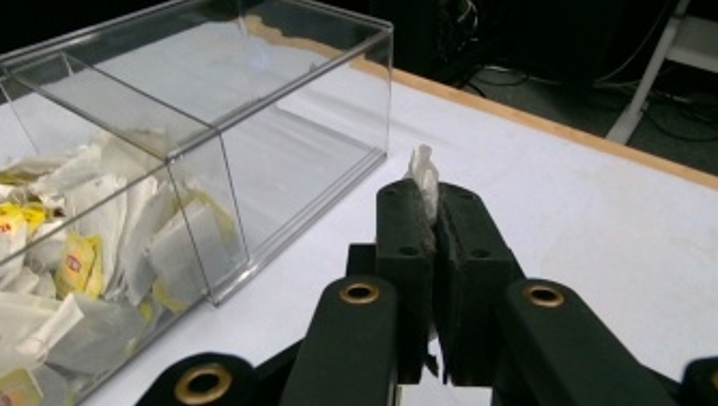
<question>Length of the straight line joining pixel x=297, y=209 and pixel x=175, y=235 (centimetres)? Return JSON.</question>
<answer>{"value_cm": 9.2}</answer>
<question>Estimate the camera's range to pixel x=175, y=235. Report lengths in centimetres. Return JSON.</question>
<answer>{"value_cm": 23.7}</answer>
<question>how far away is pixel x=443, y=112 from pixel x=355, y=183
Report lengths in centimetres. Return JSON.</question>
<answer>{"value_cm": 13.8}</answer>
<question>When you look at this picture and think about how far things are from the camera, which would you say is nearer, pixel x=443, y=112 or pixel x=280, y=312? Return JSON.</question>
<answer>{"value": "pixel x=280, y=312"}</answer>
